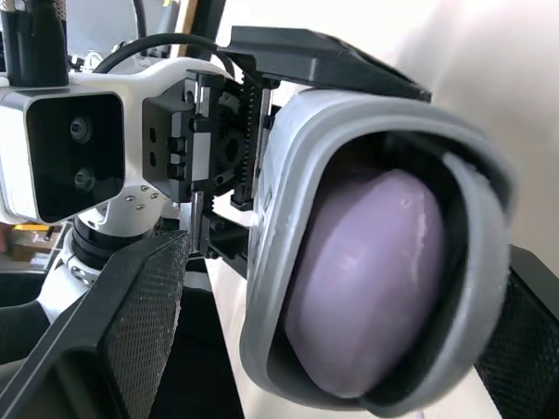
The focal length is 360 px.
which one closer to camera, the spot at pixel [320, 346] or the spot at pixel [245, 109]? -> The spot at pixel [320, 346].
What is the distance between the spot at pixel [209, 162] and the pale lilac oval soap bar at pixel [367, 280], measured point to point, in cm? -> 10.2 centimetres.
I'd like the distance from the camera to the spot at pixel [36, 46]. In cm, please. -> 10.8 centimetres.
